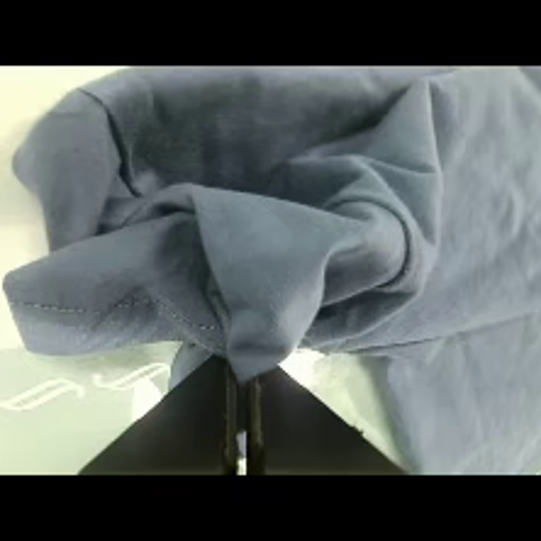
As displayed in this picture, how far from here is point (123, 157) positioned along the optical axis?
172 mm

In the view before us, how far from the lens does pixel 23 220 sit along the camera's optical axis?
0.551 ft

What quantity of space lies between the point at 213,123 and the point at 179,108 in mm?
12

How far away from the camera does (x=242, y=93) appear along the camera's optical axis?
0.604 ft

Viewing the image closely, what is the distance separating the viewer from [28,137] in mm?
159

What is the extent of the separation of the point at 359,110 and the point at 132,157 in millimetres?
83

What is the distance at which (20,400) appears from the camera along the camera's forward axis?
0.189m

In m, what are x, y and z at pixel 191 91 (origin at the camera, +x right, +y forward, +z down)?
(-0.024, 0.176, -0.054)

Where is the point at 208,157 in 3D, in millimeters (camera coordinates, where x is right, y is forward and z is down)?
(-20, 189, -37)

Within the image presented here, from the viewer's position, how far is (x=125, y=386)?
211 mm

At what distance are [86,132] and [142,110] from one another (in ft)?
0.060

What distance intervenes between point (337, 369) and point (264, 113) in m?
0.135

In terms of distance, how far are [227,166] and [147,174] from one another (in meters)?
0.028

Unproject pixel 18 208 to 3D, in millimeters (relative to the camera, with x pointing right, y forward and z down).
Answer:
(-72, 166, -18)

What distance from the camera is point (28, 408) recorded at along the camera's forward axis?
0.192 m

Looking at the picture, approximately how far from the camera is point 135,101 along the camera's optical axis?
168mm

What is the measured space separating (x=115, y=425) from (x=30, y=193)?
0.308 ft

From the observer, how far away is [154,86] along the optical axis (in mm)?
171
